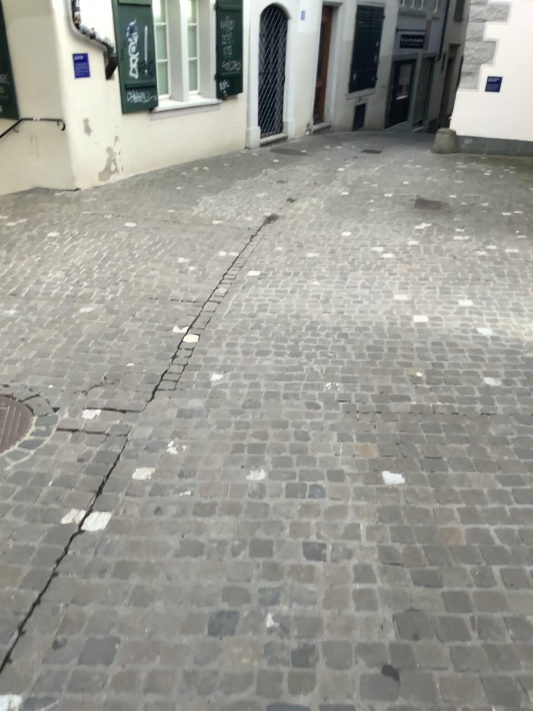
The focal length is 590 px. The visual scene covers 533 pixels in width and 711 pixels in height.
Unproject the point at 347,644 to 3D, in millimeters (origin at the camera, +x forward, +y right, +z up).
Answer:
(1677, 233, -845)

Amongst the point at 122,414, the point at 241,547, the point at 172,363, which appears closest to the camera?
the point at 241,547

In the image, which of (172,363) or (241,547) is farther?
(172,363)

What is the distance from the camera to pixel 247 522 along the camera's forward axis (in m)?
2.18

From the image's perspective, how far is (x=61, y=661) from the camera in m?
1.65

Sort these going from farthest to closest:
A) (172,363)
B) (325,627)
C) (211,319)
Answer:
1. (211,319)
2. (172,363)
3. (325,627)

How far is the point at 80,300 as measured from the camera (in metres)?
4.32

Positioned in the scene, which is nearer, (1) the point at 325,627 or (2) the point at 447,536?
(1) the point at 325,627

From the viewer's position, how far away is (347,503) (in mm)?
2281

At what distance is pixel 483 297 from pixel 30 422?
10.7 ft

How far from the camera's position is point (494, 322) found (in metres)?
4.00

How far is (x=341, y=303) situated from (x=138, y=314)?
1.46 metres

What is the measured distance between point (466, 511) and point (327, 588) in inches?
26.6

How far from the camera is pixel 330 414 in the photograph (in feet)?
9.62

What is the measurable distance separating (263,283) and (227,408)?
6.19ft

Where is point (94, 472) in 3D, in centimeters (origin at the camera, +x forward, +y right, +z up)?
(249, -72, -53)

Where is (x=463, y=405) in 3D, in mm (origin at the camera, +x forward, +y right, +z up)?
(2988, 1007, -293)

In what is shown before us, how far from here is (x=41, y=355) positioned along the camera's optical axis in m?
3.50

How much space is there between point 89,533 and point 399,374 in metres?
1.91

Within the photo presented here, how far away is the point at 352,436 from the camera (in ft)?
8.98

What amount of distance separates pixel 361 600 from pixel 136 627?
2.26ft

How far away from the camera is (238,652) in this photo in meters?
1.66

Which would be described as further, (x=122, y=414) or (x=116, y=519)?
(x=122, y=414)
